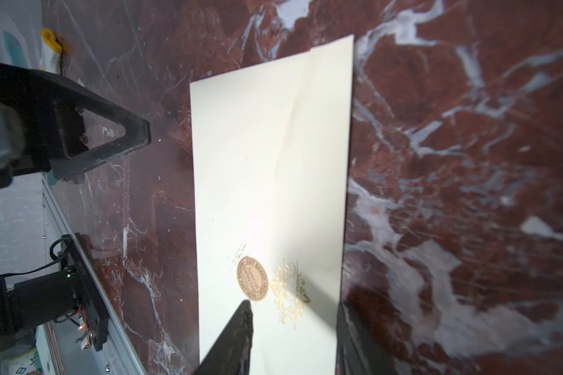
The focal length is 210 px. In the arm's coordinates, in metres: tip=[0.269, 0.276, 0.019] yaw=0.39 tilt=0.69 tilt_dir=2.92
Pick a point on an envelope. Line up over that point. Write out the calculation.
Envelope: pixel (272, 111)
Where the gripper would land: (308, 296)
Error right in the image ≈ -0.022 m
Error up in the image ≈ 0.086 m
Image right, in the arm's axes = (cos(yaw), sin(yaw)) = (cos(0.39), sin(0.39)) = (0.925, 0.380)
Image up, in the arm's axes = (-sin(yaw), cos(yaw)) = (-0.380, 0.925)
Move = error right × image right + error up × image up = -0.022 × (0.925, 0.380) + 0.086 × (-0.380, 0.925) = (-0.053, 0.071) m
New position = tip + move = (0.269, 0.276) + (-0.053, 0.071) = (0.216, 0.347) m
Distance to move = √((-0.053)² + 0.071²) = 0.089 m
Lined up already (within 0.02 m)? 0.089 ≥ 0.02, so no
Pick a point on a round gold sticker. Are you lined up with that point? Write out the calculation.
Round gold sticker: pixel (253, 282)
Where the gripper would land: (308, 296)
Error right in the image ≈ -0.037 m
Error up in the image ≈ -0.004 m
Image right, in the arm's axes = (cos(yaw), sin(yaw)) = (cos(0.39), sin(0.39)) = (0.925, 0.380)
Image up, in the arm's axes = (-sin(yaw), cos(yaw)) = (-0.380, 0.925)
Move = error right × image right + error up × image up = -0.037 × (0.925, 0.380) + (-0.004) × (-0.380, 0.925) = (-0.033, -0.018) m
New position = tip + move = (0.269, 0.276) + (-0.033, -0.018) = (0.236, 0.258) m
Distance to move = √((-0.033)² + (-0.018)²) = 0.038 m
Lined up (within 0.02 m)? 0.038 ≥ 0.02, so no
